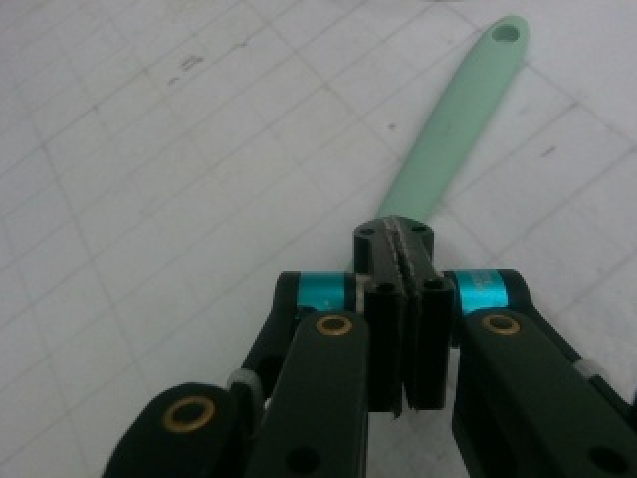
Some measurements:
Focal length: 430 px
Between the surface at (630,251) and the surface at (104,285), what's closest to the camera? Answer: The surface at (630,251).
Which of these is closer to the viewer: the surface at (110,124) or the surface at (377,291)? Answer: The surface at (377,291).
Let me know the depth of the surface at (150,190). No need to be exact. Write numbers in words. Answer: Fifteen centimetres.
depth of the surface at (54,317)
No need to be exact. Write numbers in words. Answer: Fourteen centimetres.
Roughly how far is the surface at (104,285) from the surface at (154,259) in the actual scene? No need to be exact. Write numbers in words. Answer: Two centimetres.
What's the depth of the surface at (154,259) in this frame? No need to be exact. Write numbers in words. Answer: Fourteen centimetres.
